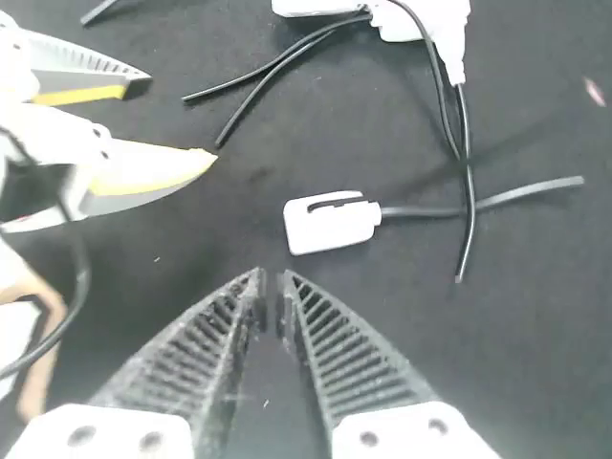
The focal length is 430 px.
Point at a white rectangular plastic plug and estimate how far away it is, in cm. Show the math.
Location: (330, 220)
Endpoints: (286, 228), (380, 212)
Apparent size = √((380 − 286)² + (228 − 212)²) = 95 px
Real size ≈ 5.7 cm
Distance from the camera = focal length × real size ÷ apparent size = 430 × 5.7 ÷ 95 = 25.8 cm
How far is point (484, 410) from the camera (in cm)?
25.8
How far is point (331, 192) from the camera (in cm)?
27.1
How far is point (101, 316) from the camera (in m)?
0.252
